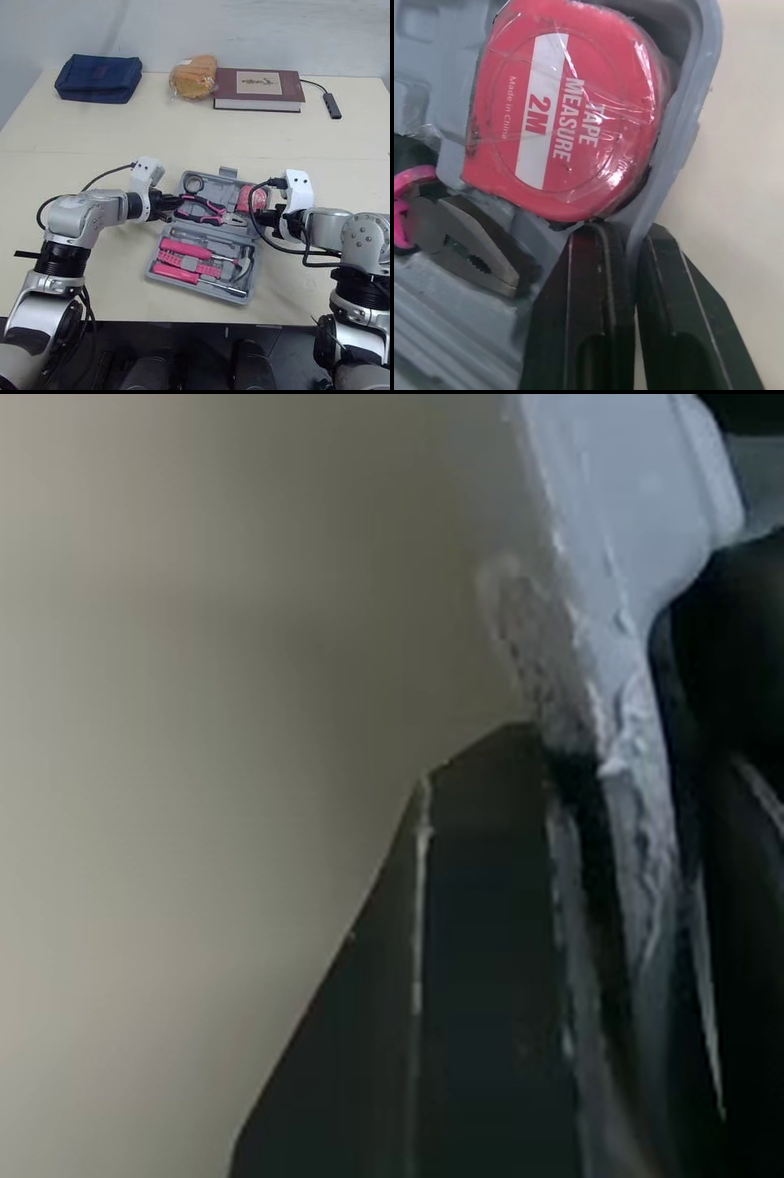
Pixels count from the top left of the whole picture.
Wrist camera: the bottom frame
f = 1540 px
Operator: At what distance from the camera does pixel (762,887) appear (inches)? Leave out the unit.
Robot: 2.9
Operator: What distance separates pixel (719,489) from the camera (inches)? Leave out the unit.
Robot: 3.5
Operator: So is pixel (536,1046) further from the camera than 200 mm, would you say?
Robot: no
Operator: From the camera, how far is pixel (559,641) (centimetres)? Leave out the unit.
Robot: 8.3
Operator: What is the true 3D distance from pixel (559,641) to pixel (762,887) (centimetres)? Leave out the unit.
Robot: 1.8
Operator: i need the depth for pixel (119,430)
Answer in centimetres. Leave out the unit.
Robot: 13.2
